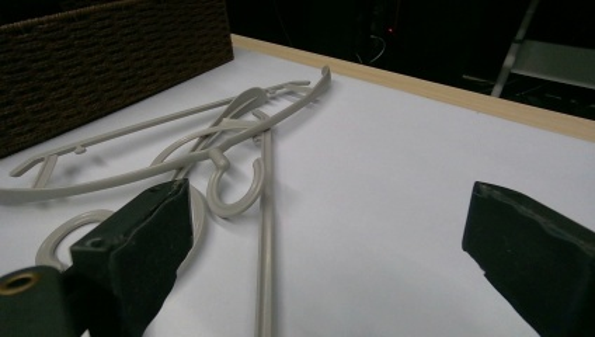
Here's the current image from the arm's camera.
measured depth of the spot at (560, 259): 64 mm
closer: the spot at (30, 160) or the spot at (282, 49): the spot at (30, 160)
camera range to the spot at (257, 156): 329 mm
